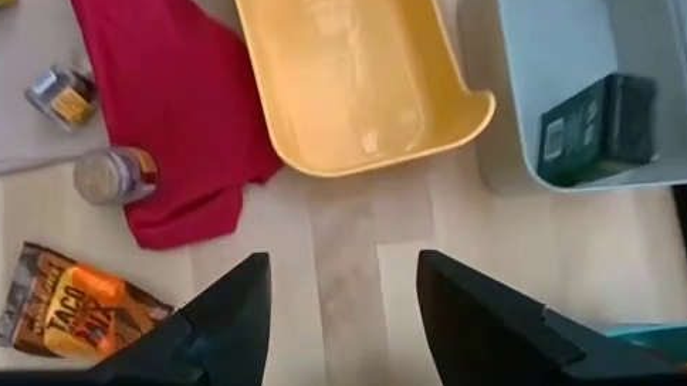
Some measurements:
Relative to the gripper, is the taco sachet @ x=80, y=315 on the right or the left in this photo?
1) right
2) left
2)
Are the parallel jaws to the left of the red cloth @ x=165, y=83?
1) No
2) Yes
1)
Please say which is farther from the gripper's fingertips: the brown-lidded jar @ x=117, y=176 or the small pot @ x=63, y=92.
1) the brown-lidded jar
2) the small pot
2)
